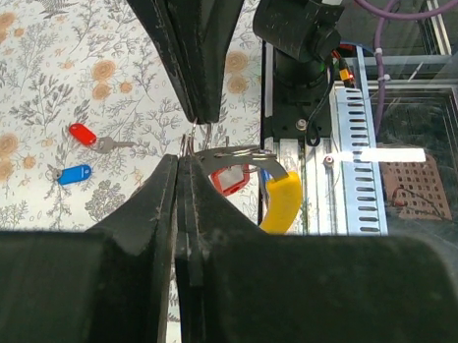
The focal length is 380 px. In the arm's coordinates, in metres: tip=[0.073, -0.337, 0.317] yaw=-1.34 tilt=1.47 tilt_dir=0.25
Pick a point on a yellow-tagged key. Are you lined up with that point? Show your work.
Yellow-tagged key: at (284, 190)
Where the gripper would land, going straight down: (236, 293)
Offset right in the image ≈ 0.044 m
Offset up in the image ≈ 0.009 m
Image right, in the arm's axes = (cos(yaw), sin(yaw)) = (cos(-1.34), sin(-1.34)) = (0.229, -0.973)
Image up, in the arm's axes = (-sin(yaw), cos(yaw)) = (0.973, 0.229)
Move = offset right * image right + offset up * image up = 0.044 * (0.229, -0.973) + 0.009 * (0.973, 0.229) = (0.019, -0.041) m
Goal = tip + move = (0.073, -0.337) + (0.019, -0.041) = (0.092, -0.378) m
Distance to move = sqrt(0.019^2 + (-0.041)^2) = 0.045 m
Lined up (within 0.02 m)? 0.045 >= 0.02, so no
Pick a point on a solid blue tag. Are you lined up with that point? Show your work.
Solid blue tag: at (77, 174)
Where the gripper would land, going straight down: (236, 293)
Offset right in the image ≈ -0.198 m
Offset up in the image ≈ 0.150 m
Image right, in the arm's axes = (cos(yaw), sin(yaw)) = (cos(-1.34), sin(-1.34)) = (0.229, -0.973)
Image up, in the arm's axes = (-sin(yaw), cos(yaw)) = (0.973, 0.229)
Move = offset right * image right + offset up * image up = -0.198 * (0.229, -0.973) + 0.150 * (0.973, 0.229) = (0.101, 0.227) m
Goal = tip + move = (0.073, -0.337) + (0.101, 0.227) = (0.174, -0.110) m
Distance to move = sqrt(0.101^2 + 0.227^2) = 0.248 m
Lined up (within 0.02 m)? 0.248 >= 0.02, so no
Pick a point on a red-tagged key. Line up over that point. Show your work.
Red-tagged key: at (79, 130)
Where the gripper would land, going straight down: (236, 293)
Offset right in the image ≈ -0.204 m
Offset up in the image ≈ 0.215 m
Image right, in the arm's axes = (cos(yaw), sin(yaw)) = (cos(-1.34), sin(-1.34)) = (0.229, -0.973)
Image up, in the arm's axes = (-sin(yaw), cos(yaw)) = (0.973, 0.229)
Move = offset right * image right + offset up * image up = -0.204 * (0.229, -0.973) + 0.215 * (0.973, 0.229) = (0.162, 0.248) m
Goal = tip + move = (0.073, -0.337) + (0.162, 0.248) = (0.235, -0.089) m
Distance to move = sqrt(0.162^2 + 0.248^2) = 0.296 m
Lined up already (within 0.02 m)? 0.296 >= 0.02, so no
